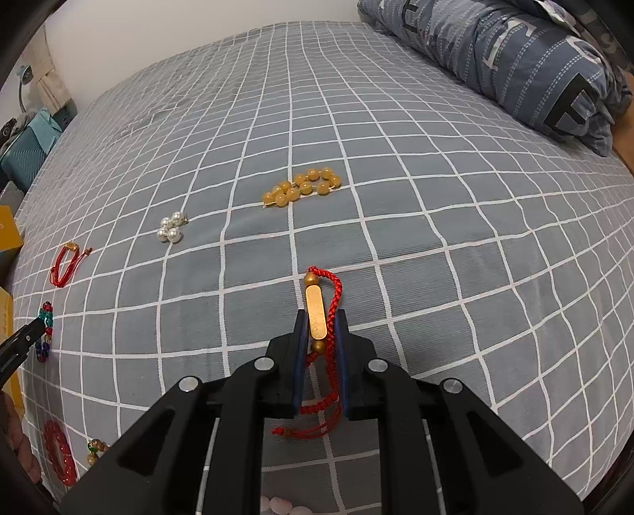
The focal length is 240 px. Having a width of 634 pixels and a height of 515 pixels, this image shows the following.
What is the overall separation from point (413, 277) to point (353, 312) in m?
0.04

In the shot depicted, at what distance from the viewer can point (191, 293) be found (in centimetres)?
14.4

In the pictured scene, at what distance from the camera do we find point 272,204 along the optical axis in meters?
0.18

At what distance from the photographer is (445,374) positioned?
0.11 meters

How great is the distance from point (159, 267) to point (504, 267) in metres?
0.25

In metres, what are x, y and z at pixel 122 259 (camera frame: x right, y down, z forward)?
(-0.177, 0.001, 0.161)

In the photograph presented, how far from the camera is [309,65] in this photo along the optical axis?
0.42 metres

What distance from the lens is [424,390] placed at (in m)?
0.07

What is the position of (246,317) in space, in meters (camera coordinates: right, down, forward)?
(-0.045, 0.035, 0.135)

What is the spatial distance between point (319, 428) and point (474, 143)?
30.3cm

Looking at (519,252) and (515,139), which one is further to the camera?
(515,139)

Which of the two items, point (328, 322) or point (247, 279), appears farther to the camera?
point (247, 279)

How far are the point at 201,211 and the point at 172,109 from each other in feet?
1.28

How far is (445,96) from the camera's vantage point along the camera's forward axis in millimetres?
317

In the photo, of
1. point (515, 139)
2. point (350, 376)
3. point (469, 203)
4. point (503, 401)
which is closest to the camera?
point (350, 376)

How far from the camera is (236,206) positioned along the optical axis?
7.14 inches

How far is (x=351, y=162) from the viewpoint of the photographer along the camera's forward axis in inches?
7.97
